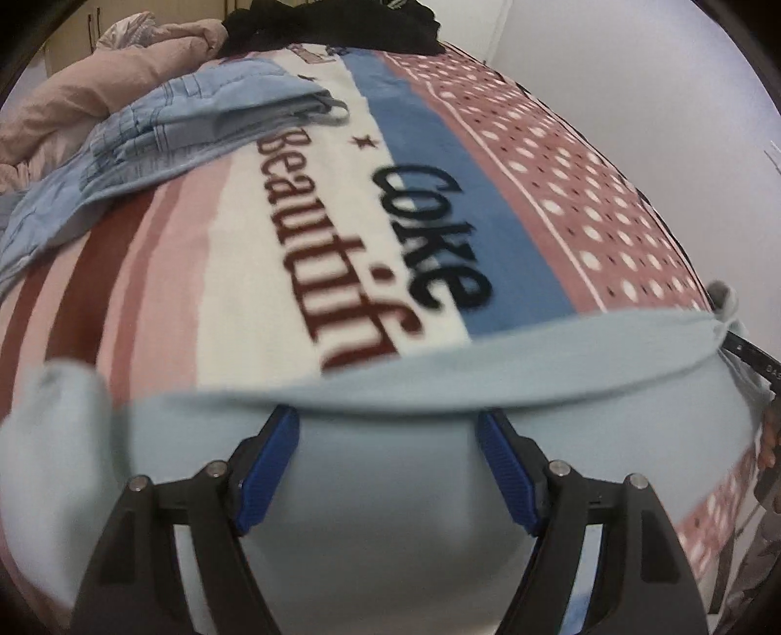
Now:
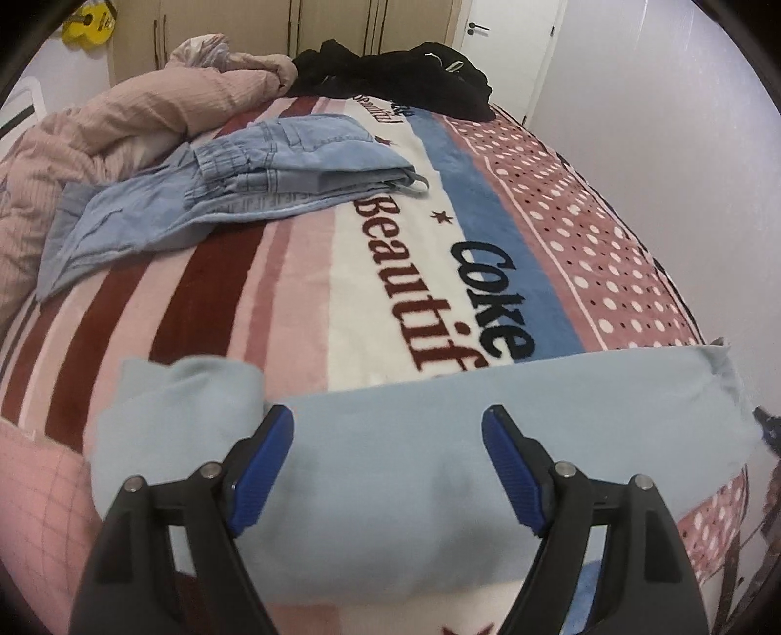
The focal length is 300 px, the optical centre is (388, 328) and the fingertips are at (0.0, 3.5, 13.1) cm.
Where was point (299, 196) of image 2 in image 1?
[195, 148]
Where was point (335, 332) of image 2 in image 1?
[210, 300]
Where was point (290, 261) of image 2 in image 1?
[173, 222]
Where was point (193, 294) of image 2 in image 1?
[81, 283]
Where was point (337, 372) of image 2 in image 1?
[207, 354]
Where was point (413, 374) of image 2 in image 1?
[304, 347]
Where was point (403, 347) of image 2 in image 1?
[293, 308]
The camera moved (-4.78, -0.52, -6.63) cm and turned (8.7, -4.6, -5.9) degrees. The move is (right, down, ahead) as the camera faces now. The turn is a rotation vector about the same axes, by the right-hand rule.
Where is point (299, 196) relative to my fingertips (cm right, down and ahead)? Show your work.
Same point in image 1: (195, 148)
Lens distortion: too large to triangulate
Depth by eye ≈ 30.1 cm
Right of the camera ≈ -10.0 cm
Down from the camera ≈ -14.8 cm
Offset = (right, down, depth) - fingertips = (-10.0, -14.8, 30.1) - (0.0, 3.5, 13.1) = (-10.0, -18.3, 17.0) cm
Between the fingers? no
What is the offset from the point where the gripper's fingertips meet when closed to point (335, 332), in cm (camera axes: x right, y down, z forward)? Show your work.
Same point in image 1: (210, 300)
Lens distortion: too large to triangulate
Depth by eye ≈ 22.1 cm
Right of the camera = (x - centre x) × depth / focal length = (335 - 388) × 22.1 / 300 = -3.9 cm
Down from the camera = (y - centre y) × depth / focal length = (332 - 328) × 22.1 / 300 = 0.3 cm
Offset = (right, down, depth) - fingertips = (-3.9, 0.3, 22.1) - (0.0, 3.5, 13.1) = (-3.9, -3.2, 9.0) cm
Between the fingers? no
